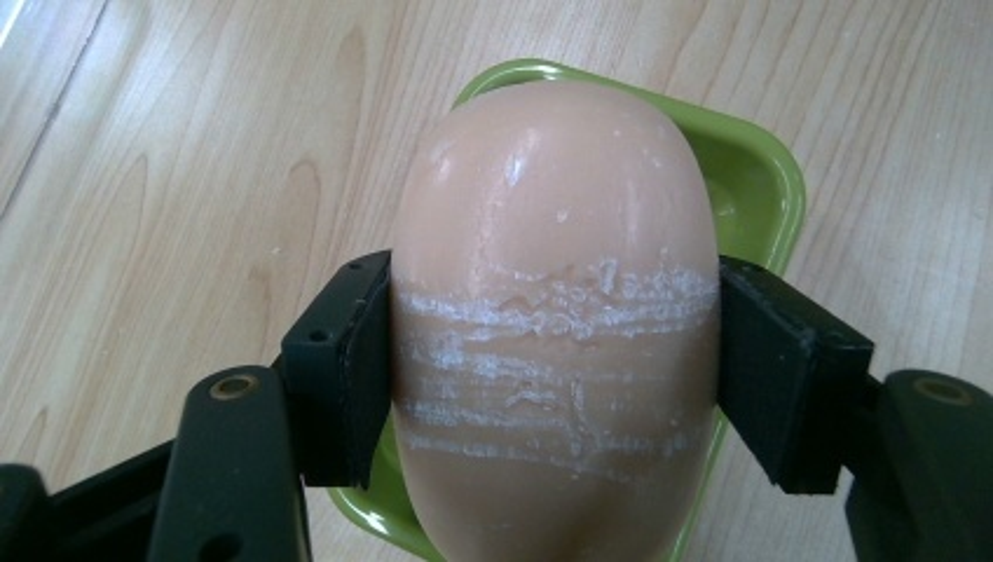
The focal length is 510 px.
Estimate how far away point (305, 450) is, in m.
0.070
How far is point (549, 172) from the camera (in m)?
0.073
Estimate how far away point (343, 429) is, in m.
0.068
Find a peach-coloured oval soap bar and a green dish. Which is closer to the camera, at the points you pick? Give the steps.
Peach-coloured oval soap bar: at (556, 312), depth ≈ 7.0 cm
Green dish: at (752, 176), depth ≈ 12.4 cm
Depths: 7.0 < 12.4
Closer to the camera: peach-coloured oval soap bar
